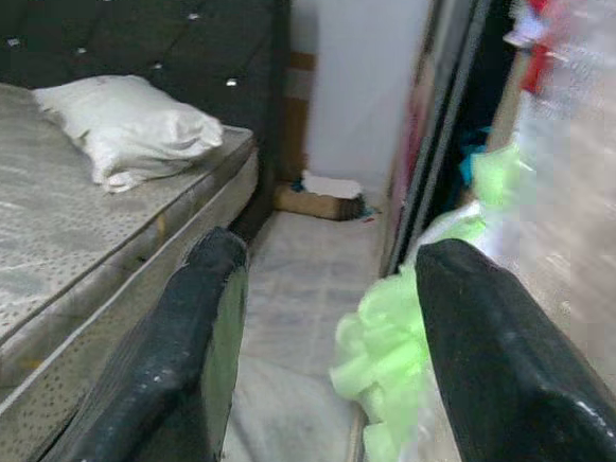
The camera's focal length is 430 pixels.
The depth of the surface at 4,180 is thirty-eight inches.
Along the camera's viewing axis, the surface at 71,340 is twenty-six inches out.
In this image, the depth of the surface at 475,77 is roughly thirty-six inches.
